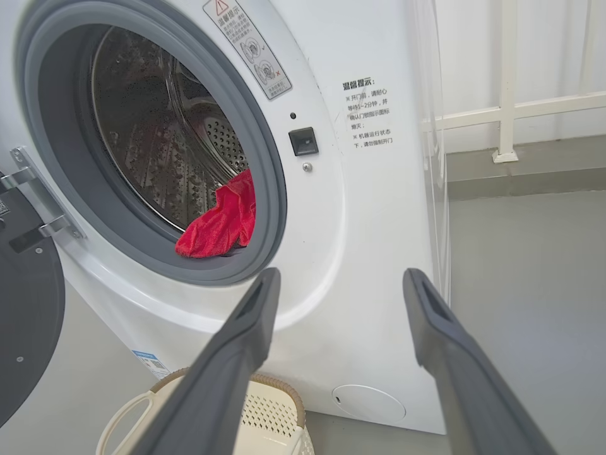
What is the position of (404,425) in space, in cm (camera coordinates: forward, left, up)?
(41.9, -14.3, -28.0)

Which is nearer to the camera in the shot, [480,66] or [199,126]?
[199,126]

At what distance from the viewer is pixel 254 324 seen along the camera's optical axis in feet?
0.253

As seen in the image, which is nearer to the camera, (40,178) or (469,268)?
(40,178)

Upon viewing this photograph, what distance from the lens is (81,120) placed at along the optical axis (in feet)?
1.288

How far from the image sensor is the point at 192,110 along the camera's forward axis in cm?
62.1

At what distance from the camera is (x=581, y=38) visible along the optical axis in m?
0.666

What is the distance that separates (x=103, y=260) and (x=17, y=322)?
0.396ft

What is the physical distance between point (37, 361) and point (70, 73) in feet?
1.220

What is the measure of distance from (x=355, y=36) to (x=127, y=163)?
42.2 centimetres

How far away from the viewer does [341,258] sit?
286 millimetres

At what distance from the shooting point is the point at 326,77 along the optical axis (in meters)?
0.200

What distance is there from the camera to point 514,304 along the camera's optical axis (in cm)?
54.9

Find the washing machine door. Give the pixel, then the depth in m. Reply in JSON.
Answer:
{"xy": [23, 316], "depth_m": 0.410}

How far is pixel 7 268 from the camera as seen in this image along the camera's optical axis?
395 mm

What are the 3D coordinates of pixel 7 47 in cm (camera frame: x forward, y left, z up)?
(31.4, 29.9, 18.2)

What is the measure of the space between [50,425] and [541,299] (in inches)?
41.05

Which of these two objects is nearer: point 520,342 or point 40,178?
point 40,178
